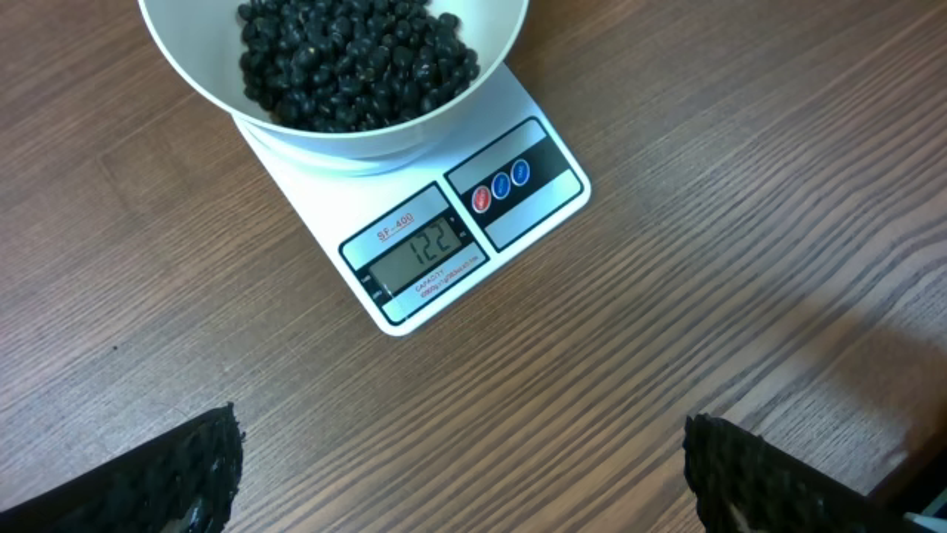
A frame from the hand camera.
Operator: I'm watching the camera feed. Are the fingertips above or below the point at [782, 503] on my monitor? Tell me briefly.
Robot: The fingertips appear above the point at [782, 503] in the picture.
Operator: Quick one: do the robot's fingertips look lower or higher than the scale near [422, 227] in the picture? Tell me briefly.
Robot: The robot's fingertips are lower in the picture.
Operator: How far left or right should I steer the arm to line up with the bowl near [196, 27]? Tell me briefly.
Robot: About 0.129 m left.
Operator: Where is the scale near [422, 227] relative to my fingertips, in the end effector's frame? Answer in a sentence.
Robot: It's 0.029 m left, 0.027 m down and 0.184 m forward in the gripper's frame.
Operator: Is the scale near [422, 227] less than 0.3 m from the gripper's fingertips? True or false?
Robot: True.
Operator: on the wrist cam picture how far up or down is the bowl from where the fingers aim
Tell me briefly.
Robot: Roughly 0.075 m up.
